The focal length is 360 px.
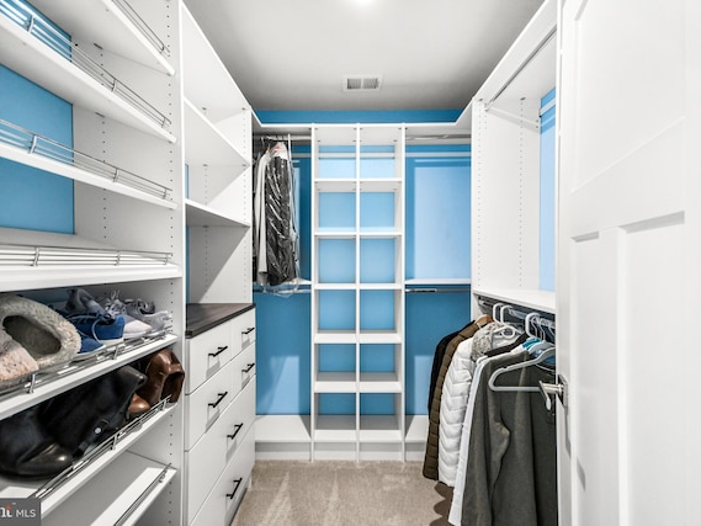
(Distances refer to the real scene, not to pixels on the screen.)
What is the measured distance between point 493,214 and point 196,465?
2.02 metres

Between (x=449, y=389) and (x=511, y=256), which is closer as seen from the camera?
(x=449, y=389)

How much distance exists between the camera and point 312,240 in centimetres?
248

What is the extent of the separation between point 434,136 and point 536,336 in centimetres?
166

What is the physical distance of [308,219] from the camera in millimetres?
2826

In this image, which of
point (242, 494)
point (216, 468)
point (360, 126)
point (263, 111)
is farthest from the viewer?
point (263, 111)

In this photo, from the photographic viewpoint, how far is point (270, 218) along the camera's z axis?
242 cm

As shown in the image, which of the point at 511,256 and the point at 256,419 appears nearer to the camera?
the point at 511,256

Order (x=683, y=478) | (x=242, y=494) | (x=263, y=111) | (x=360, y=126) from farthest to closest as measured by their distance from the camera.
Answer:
(x=263, y=111) > (x=360, y=126) > (x=242, y=494) > (x=683, y=478)

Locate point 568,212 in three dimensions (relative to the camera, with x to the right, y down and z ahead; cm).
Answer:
(58, -14, 96)

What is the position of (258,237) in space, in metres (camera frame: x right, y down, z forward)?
(-0.62, -0.18, 2.43)

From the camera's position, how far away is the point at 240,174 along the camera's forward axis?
7.77 feet

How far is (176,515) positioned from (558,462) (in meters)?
1.31

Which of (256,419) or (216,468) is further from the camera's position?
(256,419)

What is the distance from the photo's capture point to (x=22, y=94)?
1156 mm

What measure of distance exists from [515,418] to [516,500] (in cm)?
27

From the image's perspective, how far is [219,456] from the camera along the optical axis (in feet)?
5.39

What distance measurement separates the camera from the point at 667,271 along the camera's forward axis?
0.53m

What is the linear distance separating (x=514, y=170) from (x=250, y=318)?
1.86 metres

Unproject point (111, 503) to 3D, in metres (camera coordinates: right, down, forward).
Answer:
(-0.72, 0.72, 1.08)

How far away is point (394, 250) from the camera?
279 centimetres

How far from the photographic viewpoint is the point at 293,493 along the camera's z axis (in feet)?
6.97

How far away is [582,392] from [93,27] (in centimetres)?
177
